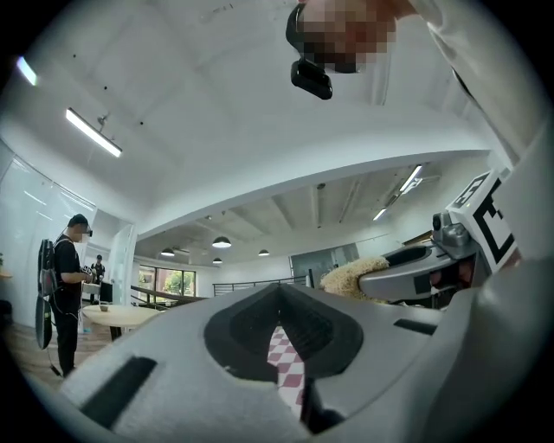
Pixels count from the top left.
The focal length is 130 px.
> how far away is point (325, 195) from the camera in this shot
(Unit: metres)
4.43
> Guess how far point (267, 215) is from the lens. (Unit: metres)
5.32
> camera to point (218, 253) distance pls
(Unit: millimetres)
6743
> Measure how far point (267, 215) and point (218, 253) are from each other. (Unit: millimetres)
3806
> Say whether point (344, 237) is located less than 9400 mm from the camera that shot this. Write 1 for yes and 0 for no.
1
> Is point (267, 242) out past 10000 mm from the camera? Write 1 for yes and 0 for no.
0
